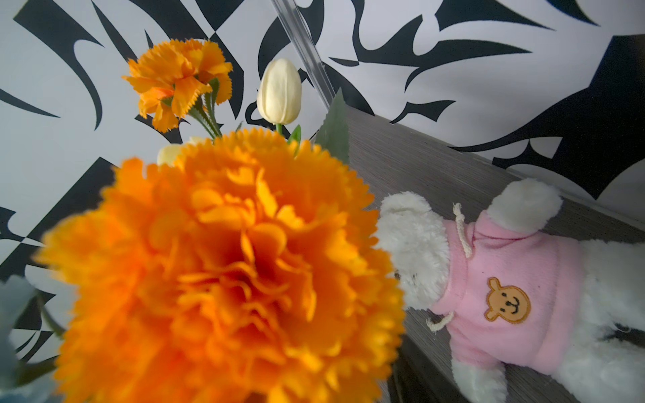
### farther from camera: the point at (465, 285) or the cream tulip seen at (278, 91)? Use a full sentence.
From the camera's viewpoint, the farther of the point at (465, 285) and the cream tulip seen at (278, 91) is the point at (465, 285).

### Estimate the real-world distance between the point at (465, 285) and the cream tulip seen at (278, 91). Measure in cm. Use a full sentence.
From the point at (465, 285) to the cream tulip seen at (278, 91) it is 24.8 centimeters.

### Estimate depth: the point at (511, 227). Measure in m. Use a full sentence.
The point at (511, 227) has a depth from the camera of 0.217 meters.

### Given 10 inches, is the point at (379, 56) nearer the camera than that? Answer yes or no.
no

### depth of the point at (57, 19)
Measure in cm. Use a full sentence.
From the viewpoint of this photo, the point at (57, 19) is 33.8 centimeters away.

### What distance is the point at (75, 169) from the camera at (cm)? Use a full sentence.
The point at (75, 169) has a depth from the camera of 43.5 centimeters.

